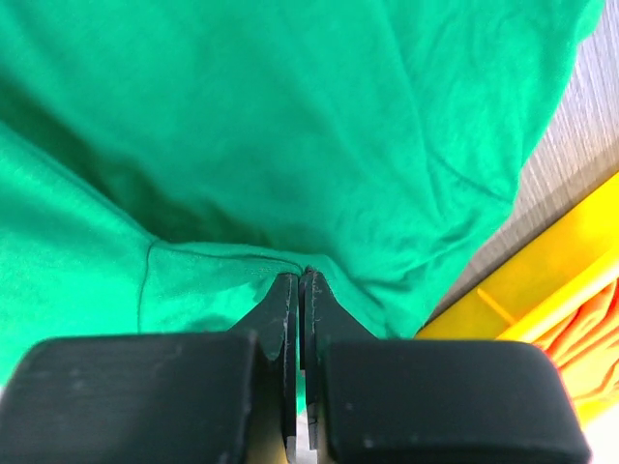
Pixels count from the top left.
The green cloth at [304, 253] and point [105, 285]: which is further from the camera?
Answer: The green cloth at [304, 253].
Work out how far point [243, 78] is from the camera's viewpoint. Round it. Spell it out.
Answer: Seven inches.
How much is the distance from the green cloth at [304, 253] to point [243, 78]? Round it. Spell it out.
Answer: Four inches.
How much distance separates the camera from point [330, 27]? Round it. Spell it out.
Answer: Six inches.
